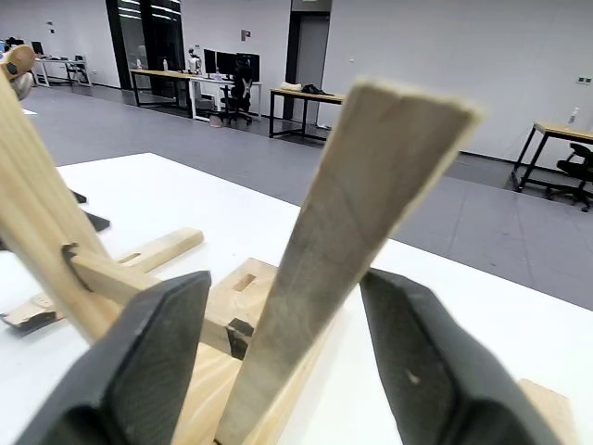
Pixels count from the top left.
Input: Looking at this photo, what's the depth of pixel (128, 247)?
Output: 39.6 centimeters.
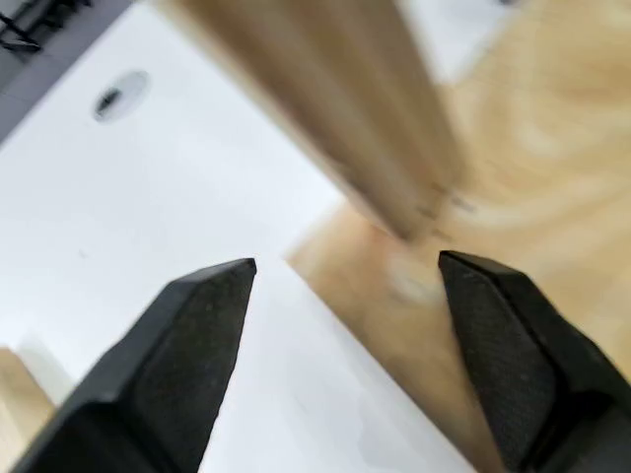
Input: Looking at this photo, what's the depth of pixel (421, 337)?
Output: 9.8 centimeters.
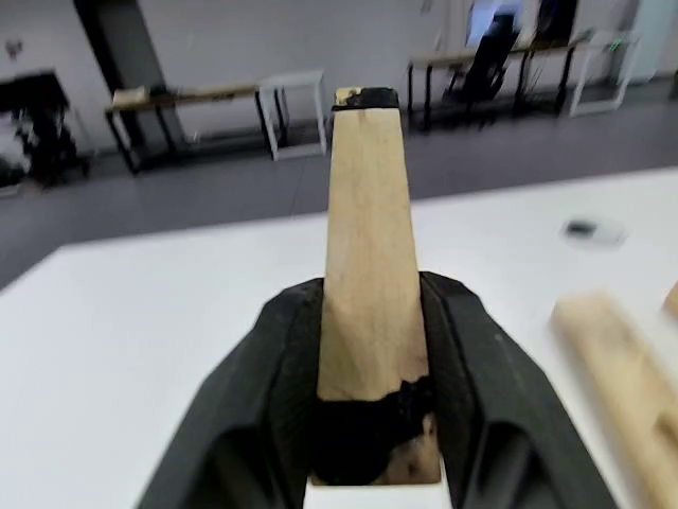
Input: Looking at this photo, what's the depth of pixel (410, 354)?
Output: 8.0 centimeters.
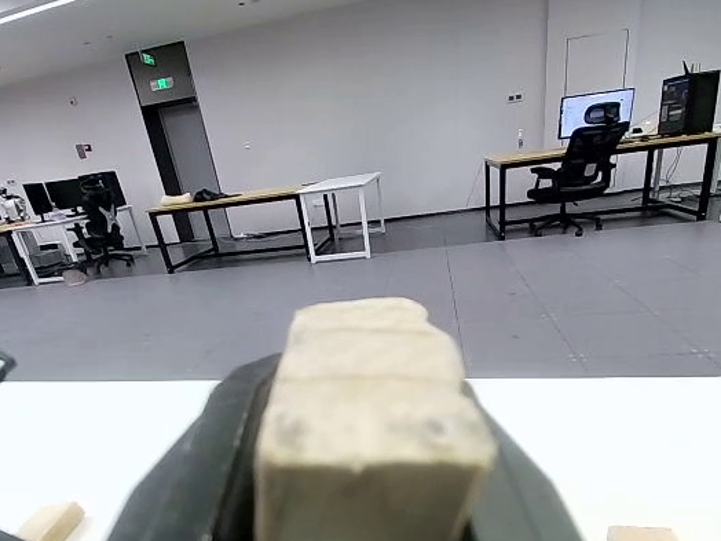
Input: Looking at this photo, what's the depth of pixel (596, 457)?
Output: 29.6 centimeters.
